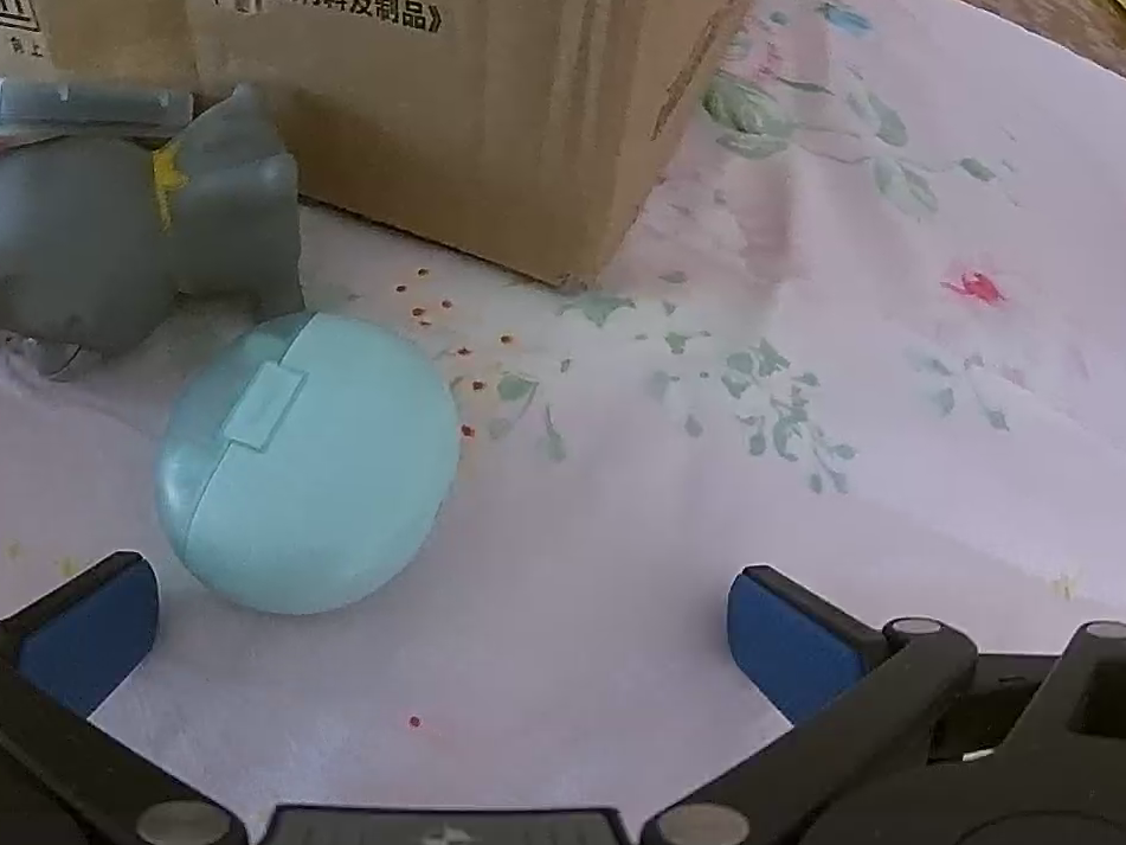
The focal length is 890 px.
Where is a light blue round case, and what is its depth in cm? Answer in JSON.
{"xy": [307, 459], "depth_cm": 14.2}
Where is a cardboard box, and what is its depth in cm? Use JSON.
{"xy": [484, 100], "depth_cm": 15.8}
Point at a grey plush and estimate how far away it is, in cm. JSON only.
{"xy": [70, 255], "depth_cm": 15.0}
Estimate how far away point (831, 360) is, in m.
0.183
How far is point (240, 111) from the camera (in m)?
0.165
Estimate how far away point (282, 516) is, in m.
0.136
